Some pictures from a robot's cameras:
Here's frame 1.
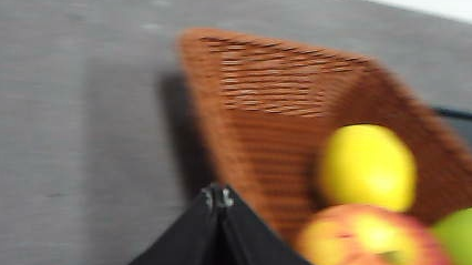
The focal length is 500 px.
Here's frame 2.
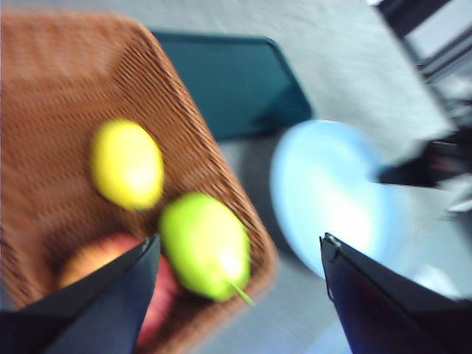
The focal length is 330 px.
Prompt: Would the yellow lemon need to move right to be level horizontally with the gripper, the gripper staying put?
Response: yep

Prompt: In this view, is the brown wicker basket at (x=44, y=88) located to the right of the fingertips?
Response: nope

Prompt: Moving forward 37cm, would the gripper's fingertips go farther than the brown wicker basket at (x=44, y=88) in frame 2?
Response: yep

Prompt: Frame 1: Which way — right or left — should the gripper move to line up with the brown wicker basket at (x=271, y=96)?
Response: right

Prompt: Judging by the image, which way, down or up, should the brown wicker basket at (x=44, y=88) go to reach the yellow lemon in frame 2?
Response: down

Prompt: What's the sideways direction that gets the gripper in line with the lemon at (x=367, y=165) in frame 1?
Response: right

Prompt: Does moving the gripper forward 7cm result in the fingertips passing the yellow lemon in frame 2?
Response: nope

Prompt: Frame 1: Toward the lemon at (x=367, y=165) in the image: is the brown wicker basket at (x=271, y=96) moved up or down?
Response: down

